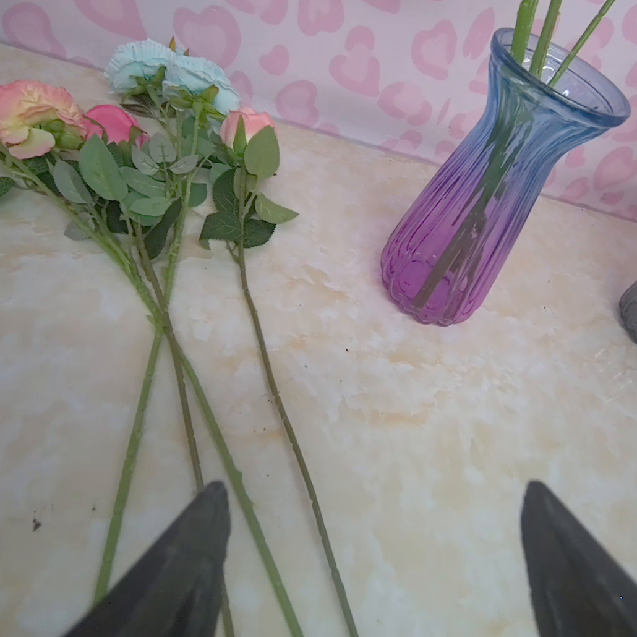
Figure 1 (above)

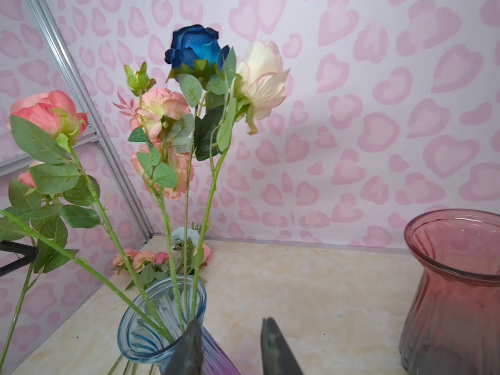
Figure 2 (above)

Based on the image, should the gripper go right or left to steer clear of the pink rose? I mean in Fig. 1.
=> Right
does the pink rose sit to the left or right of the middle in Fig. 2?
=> Left
